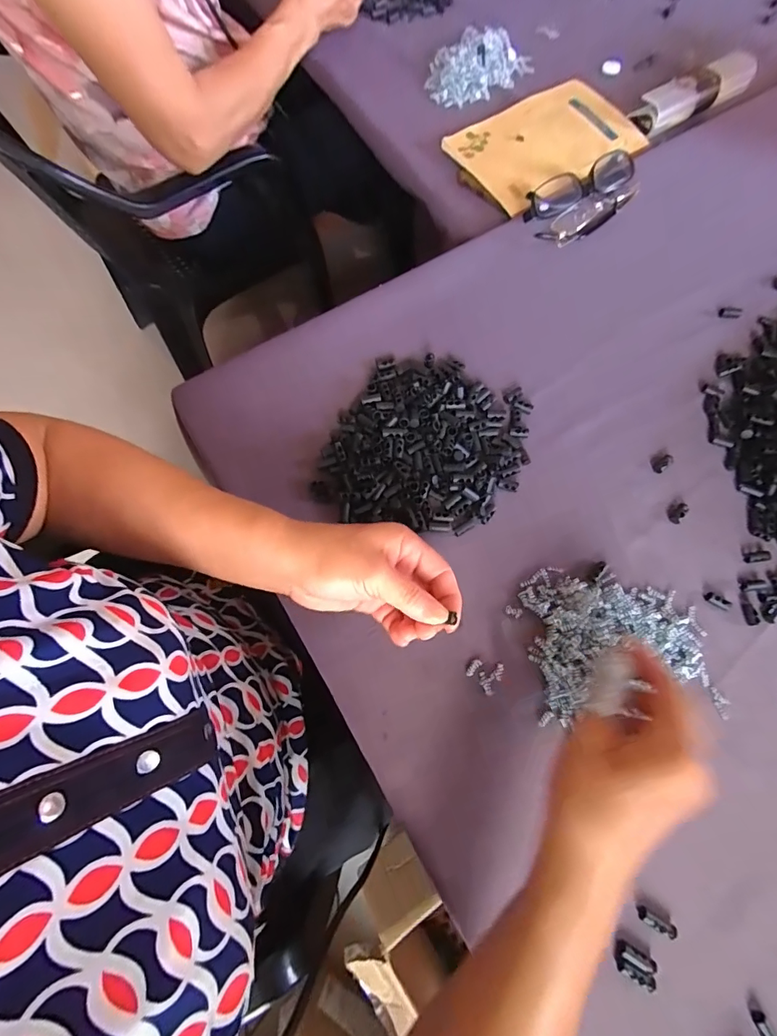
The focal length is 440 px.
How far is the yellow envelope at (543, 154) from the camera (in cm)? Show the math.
Endpoints: (475, 181), (618, 108)
Real size ≈ 19.1 cm
Apparent size = √((618 − 475)² + (181 − 108)²) = 161 px
Distance = focal length × real size / apparent size = 440 × 19.1 / 161 = 52.2 cm
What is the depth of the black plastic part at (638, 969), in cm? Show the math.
Endpoints: (617, 940), (653, 992)
Real size ≈ 4.3 cm
Apparent size = √((653 − 617)² + (992 − 940)²) = 63 px
Distance = focal length × real size / apparent size = 440 × 4.3 / 63 = 30.0 cm
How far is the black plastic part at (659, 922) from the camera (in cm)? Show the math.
Endpoints: (635, 908), (677, 933)
Real size ≈ 3.4 cm
Apparent size = √((677 − 635)² + (933 − 908)²) = 49 px
Distance = focal length × real size / apparent size = 440 × 3.4 / 49 = 30.5 cm
